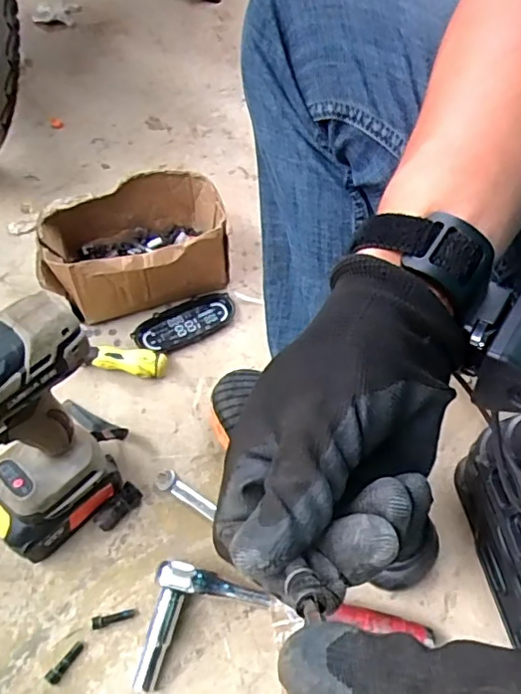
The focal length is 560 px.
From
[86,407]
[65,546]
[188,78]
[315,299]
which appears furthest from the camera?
[188,78]

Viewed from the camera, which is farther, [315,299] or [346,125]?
[315,299]

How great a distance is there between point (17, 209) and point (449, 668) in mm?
824

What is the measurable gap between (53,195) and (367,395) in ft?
2.451

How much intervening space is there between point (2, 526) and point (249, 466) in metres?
0.368

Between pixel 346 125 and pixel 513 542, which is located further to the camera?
pixel 513 542

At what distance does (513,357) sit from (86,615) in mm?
446

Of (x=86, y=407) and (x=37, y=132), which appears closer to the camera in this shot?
(x=86, y=407)

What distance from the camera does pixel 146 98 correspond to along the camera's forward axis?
966 mm

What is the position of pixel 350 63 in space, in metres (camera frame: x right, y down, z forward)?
(0.053, -0.167, 0.327)

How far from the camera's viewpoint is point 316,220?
0.385m

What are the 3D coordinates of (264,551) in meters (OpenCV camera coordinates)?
(0.001, 0.067, 0.183)

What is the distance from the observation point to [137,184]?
0.717 meters

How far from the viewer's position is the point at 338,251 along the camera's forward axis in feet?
1.264

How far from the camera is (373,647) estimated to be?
5.16 inches

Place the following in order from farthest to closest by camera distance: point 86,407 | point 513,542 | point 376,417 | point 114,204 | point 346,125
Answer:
1. point 114,204
2. point 86,407
3. point 513,542
4. point 346,125
5. point 376,417

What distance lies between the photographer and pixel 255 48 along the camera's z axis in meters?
0.367

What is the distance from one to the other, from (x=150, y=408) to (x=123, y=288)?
0.144m

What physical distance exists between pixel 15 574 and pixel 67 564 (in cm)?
4.7

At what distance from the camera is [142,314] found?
0.692 m

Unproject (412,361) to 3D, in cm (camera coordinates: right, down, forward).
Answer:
(5.9, 0.6, 21.7)

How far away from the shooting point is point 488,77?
261 millimetres

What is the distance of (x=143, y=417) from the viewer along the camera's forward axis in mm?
619
